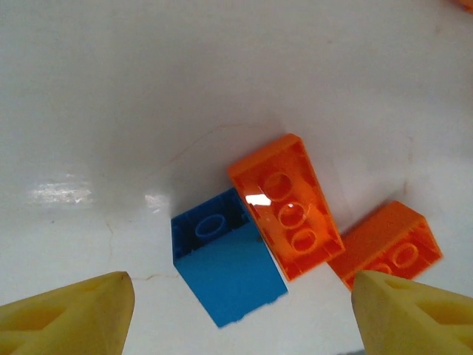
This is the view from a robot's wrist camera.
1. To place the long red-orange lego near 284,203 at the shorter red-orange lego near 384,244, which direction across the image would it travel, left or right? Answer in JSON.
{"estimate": "right"}
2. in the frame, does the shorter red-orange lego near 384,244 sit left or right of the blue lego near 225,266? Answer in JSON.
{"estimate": "right"}
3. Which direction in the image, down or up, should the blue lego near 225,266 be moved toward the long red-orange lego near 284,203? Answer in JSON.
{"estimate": "up"}
